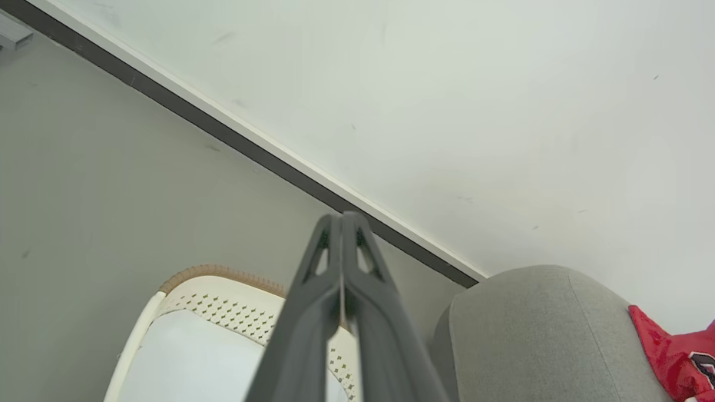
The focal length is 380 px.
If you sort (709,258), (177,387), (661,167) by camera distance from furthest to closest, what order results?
(709,258)
(661,167)
(177,387)

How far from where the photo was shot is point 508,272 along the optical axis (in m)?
0.703

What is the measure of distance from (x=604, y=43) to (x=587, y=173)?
0.885 ft

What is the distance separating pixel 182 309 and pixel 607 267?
3.254 ft

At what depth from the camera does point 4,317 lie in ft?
1.248

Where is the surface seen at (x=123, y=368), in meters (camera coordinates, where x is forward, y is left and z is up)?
(0.288, 0.189, -0.136)

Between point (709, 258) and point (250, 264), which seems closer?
point (250, 264)

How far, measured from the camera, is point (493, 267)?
99.4cm

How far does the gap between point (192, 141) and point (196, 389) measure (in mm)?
466

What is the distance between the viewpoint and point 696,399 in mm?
479

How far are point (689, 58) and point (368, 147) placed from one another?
1.829ft

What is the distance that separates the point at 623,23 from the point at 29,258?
908mm

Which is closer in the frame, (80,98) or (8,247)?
(8,247)

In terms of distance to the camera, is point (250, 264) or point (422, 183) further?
point (422, 183)

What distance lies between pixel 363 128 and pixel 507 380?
1.610 ft

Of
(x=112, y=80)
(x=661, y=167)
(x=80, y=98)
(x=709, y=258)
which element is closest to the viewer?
(x=80, y=98)

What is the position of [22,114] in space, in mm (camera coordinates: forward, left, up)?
(519, 508, 131)

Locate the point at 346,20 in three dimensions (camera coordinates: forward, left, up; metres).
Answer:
(0.607, 0.018, 0.296)

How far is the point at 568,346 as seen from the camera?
545 millimetres

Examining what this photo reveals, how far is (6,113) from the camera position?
0.503 metres

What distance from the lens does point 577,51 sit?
2.053 feet

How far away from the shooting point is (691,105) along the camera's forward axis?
67.7 centimetres

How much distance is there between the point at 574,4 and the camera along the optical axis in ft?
1.905
